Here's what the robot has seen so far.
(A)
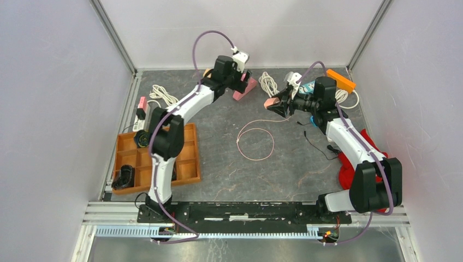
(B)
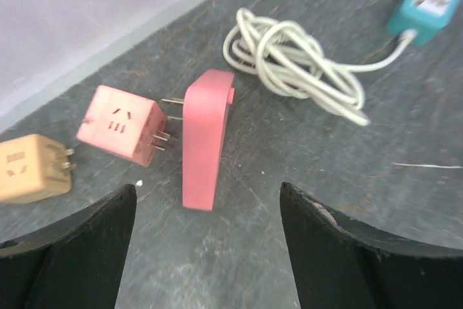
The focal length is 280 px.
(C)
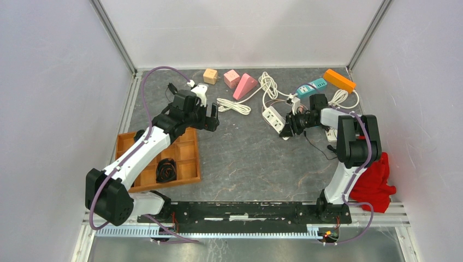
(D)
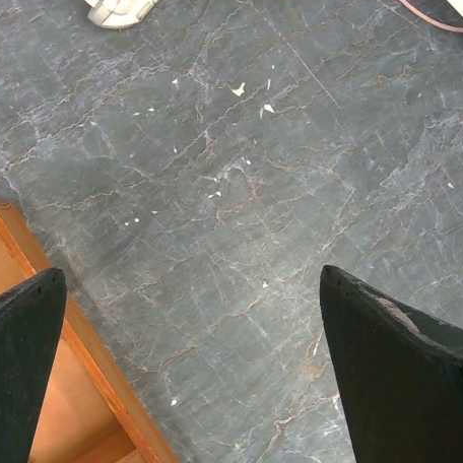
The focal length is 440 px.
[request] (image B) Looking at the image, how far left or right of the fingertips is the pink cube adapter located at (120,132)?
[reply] left: 8 cm
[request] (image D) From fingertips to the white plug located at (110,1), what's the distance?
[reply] 21 cm
